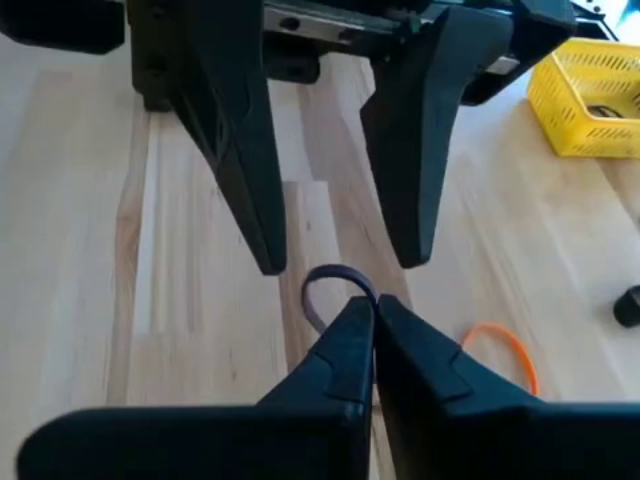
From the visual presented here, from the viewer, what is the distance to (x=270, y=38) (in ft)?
0.480

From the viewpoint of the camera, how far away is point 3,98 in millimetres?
331

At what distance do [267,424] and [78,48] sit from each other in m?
0.154

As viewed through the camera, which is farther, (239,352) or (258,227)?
(239,352)

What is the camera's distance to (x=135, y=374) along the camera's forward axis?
242mm

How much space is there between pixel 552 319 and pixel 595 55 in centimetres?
28.9

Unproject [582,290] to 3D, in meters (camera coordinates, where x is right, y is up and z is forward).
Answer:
(0.198, -0.038, 0.318)

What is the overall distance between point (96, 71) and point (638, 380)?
471 mm

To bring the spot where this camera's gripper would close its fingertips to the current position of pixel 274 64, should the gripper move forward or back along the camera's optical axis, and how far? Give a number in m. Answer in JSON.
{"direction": "forward", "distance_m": 0.047}

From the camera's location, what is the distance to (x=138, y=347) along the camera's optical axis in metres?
0.250

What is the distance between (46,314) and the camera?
25.2 cm

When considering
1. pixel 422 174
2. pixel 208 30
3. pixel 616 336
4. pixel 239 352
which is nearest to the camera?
pixel 208 30

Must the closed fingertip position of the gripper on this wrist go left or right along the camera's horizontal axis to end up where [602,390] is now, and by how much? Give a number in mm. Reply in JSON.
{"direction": "right", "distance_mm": 172}

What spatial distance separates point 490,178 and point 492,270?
9.2cm

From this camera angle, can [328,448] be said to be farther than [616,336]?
No

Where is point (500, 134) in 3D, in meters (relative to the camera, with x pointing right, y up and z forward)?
(0.169, 0.099, 0.398)

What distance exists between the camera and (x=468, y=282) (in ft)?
1.006

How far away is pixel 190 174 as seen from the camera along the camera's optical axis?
12.58 inches

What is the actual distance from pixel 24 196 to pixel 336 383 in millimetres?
305

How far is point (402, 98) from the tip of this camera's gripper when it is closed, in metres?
0.073

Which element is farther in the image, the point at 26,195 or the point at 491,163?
the point at 491,163

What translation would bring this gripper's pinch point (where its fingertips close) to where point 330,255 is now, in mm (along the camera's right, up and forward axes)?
(-7, 8, 192)

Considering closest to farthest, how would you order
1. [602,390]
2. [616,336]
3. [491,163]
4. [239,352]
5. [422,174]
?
[422,174]
[239,352]
[602,390]
[616,336]
[491,163]

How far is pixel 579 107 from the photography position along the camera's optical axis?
0.351m

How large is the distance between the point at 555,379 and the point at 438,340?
251 mm

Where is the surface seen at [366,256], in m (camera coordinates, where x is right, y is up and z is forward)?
(0.033, -0.012, 0.305)

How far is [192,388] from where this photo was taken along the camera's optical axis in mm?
242
